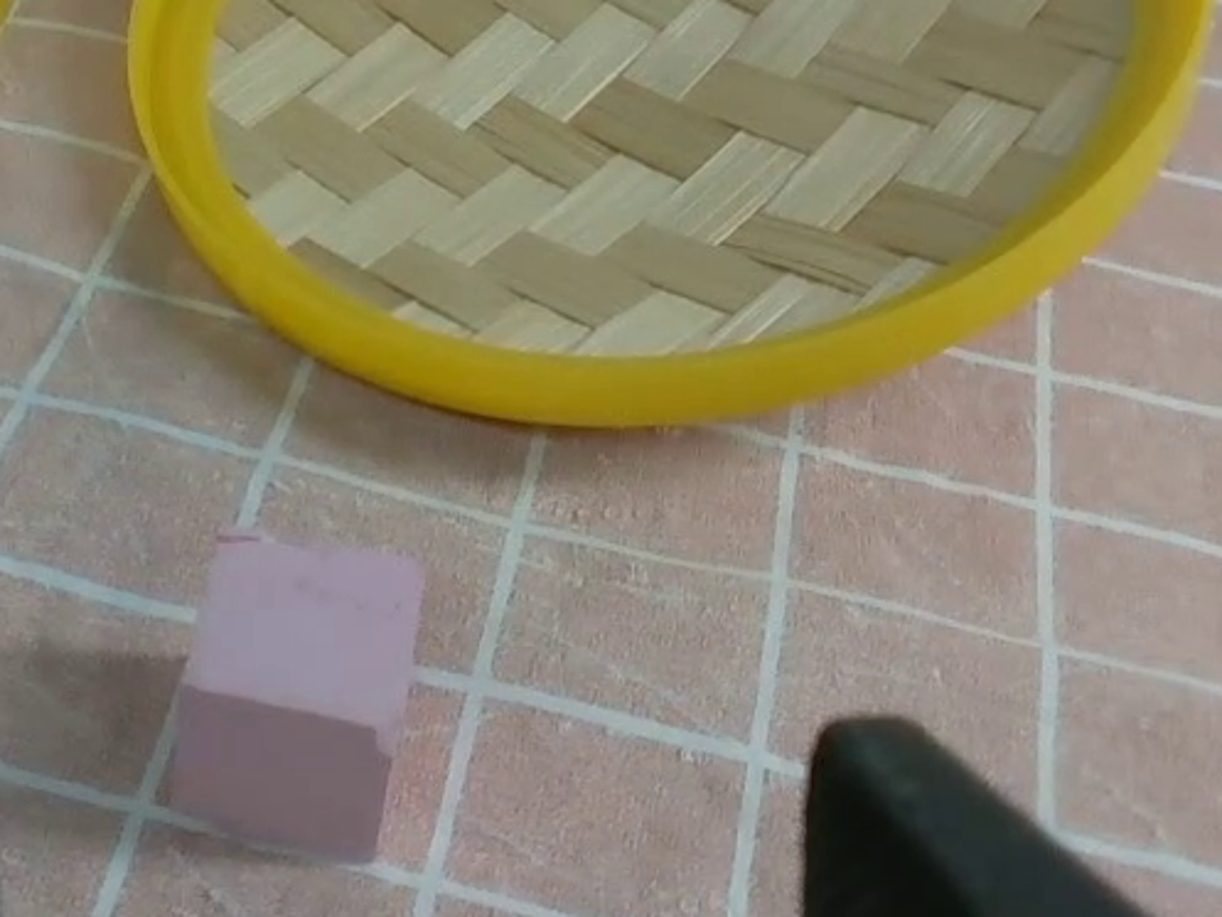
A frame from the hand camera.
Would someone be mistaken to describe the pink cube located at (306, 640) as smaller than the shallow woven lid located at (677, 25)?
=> no
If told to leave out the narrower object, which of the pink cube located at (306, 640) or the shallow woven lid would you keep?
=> the shallow woven lid
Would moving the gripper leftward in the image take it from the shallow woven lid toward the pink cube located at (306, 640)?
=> yes
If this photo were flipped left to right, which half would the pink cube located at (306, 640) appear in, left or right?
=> right
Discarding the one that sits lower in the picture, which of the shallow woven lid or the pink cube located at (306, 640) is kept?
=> the shallow woven lid
